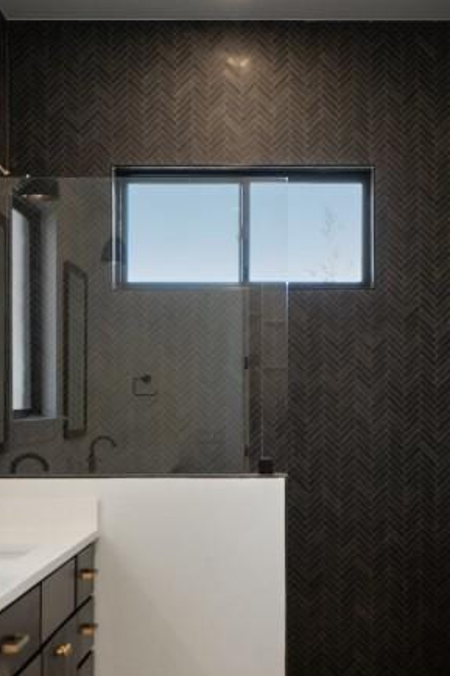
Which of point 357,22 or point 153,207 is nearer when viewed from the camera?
point 153,207

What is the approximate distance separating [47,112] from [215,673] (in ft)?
7.89

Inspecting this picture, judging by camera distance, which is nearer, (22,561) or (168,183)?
(22,561)

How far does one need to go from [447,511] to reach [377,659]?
681mm

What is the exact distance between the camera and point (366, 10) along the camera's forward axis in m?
4.51

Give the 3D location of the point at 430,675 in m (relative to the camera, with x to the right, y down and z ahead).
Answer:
(0.85, 1.40, 4.47)

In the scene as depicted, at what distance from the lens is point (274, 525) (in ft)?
11.7

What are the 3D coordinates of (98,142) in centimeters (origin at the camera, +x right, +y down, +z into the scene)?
(-53, -81, 460)

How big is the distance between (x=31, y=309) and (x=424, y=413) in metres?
1.78

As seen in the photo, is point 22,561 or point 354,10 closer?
point 22,561

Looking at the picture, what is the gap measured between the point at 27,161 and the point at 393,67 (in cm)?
158

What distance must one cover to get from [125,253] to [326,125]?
1.39 metres

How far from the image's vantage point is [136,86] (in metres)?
4.61

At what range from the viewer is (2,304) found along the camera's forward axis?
11.9ft

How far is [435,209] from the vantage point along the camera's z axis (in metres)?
4.60

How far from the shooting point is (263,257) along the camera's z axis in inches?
143

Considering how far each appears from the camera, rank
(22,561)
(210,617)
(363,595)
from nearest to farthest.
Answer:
(22,561), (210,617), (363,595)

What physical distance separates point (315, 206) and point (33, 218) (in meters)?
1.47

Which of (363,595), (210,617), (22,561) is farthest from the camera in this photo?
(363,595)

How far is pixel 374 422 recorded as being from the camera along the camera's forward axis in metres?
4.55

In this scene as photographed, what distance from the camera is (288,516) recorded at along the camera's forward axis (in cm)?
452

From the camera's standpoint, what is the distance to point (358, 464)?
454 centimetres

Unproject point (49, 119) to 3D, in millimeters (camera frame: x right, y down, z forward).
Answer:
(-733, -909, 4600)
